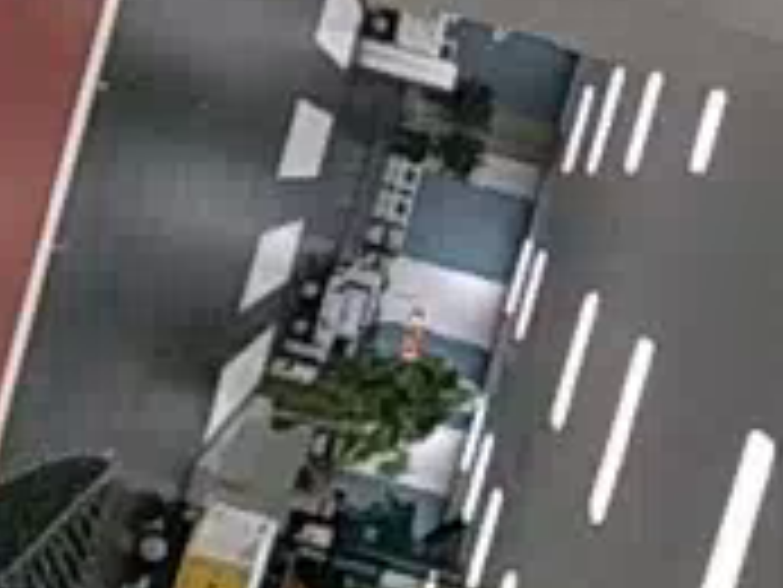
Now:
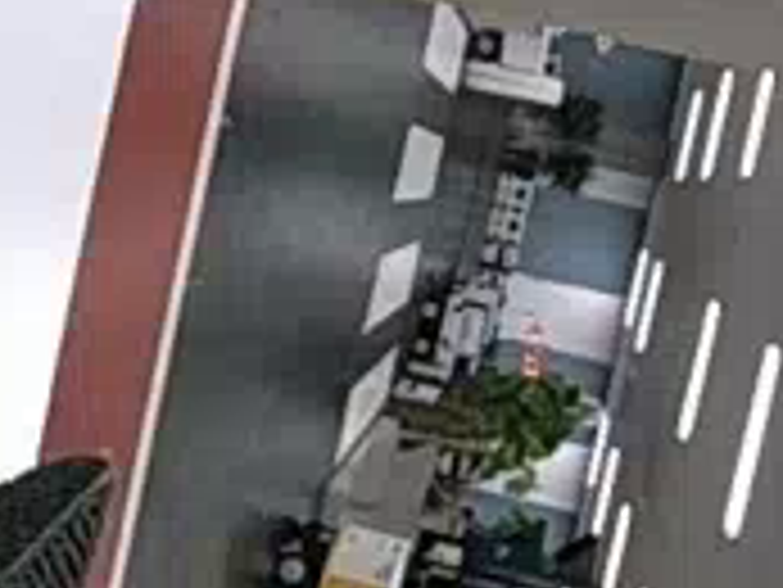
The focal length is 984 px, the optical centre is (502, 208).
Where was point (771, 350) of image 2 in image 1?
[644, 342]
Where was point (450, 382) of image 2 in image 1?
[327, 362]
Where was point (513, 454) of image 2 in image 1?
[388, 437]
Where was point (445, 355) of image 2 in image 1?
[324, 335]
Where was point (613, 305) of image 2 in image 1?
[496, 292]
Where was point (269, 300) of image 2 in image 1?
[141, 273]
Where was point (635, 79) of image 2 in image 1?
[529, 67]
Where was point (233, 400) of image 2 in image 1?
[97, 373]
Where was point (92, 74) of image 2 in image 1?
out of view
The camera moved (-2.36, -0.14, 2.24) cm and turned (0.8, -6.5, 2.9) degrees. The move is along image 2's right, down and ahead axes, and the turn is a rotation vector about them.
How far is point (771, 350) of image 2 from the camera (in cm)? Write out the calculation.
In image 1: (644, 342)
Lens distortion: small
Corrected for the turn = (644, 342) rotated by (-0.8, 6.5, -2.9) degrees = (768, 349)
Parallax in x = 768 - 771 = -3 px, too small to triangulate
Estimated depth ≈ 653.8 cm
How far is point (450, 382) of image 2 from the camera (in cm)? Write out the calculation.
In image 1: (327, 362)
Lens distortion: small
Corrected for the turn = (327, 362) rotated by (-0.8, 6.5, -2.9) degrees = (448, 380)
Parallax in x = 448 - 450 = -2 px, too small to triangulate
Estimated depth ≈ 964.0 cm
